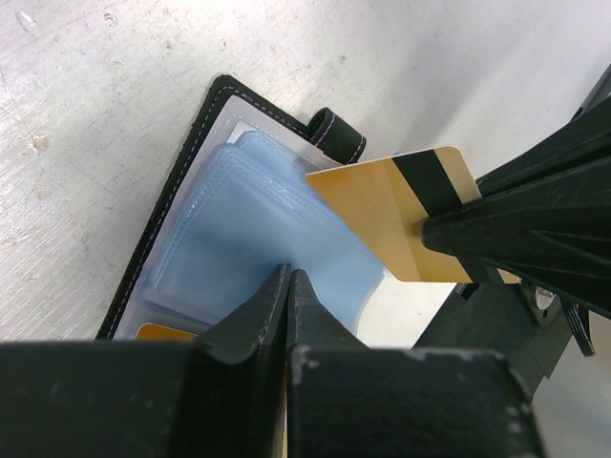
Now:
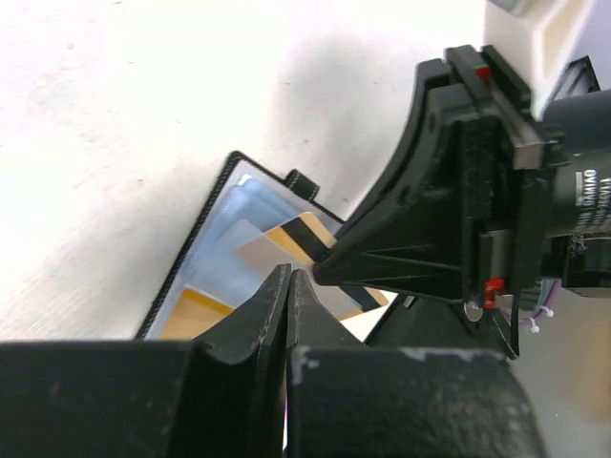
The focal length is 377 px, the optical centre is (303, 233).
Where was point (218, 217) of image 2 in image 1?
[195, 199]
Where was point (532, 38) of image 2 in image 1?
out of view
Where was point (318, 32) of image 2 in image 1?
out of view
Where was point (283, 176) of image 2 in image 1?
[305, 121]
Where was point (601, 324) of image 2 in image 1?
out of view
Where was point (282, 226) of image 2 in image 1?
moved
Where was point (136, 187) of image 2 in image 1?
[37, 151]
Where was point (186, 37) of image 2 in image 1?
out of view
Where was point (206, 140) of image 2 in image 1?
[169, 56]
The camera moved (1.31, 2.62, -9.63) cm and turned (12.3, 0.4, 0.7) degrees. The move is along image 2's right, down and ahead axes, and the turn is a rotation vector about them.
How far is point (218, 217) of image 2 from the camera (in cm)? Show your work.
Match in image 1: (195, 199)
Lens distortion: small
With the camera's turn undone = (195, 199) rotated by (-12.3, -0.4, -0.7) degrees = (192, 282)
Parallax in y = 282 − 217 = 65 px
Pixels from centre = 282 − 233 = 49 px
Depth = (focal length × move down − pixels from centre × move ahead) ÷ parallax = (377 × 2.62 − 49 × (-9.63)) ÷ 65 = (987.74 − (-471.87)) ÷ 65 = 1459.61 ÷ 65 = 22.5 cm
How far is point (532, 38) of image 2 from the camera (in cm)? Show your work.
Match in image 1: out of view, so can't triangulate
Estimated depth ≈ 11.0 cm
